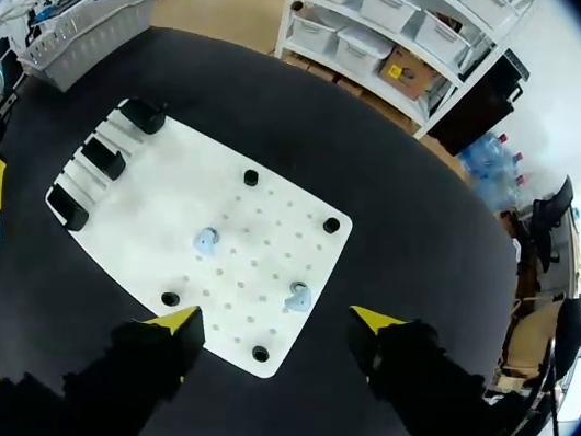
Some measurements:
Operator: What's the distance to the board at pixel (186, 192) from the camera position?
Robot: 7.3 inches
Operator: What's the distance to point (276, 103) from the camera position?
Robot: 9.6 inches
Operator: What's the distance to point (424, 336) from the camera position?
Robot: 2.5 inches
Operator: What's the distance to point (90, 307) from the camera position?
Robot: 5.4 inches
